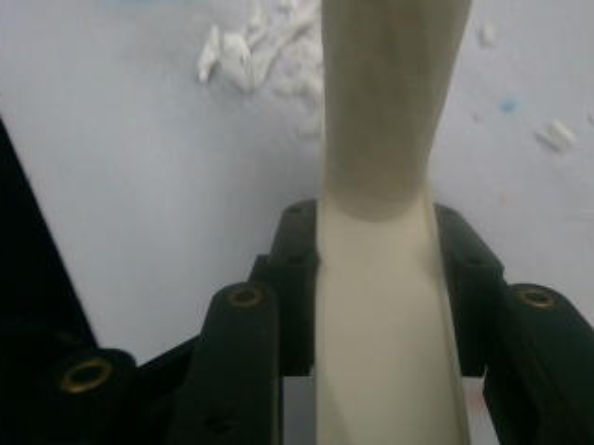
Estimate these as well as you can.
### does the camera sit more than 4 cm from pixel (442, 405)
yes

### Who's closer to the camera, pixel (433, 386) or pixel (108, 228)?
pixel (433, 386)

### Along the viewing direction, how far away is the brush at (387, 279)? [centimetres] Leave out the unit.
8.3

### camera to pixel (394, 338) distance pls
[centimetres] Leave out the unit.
7.5

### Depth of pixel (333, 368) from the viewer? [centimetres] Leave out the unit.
7.3

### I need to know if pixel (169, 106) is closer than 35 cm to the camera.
yes

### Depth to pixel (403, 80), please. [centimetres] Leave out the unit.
7.4

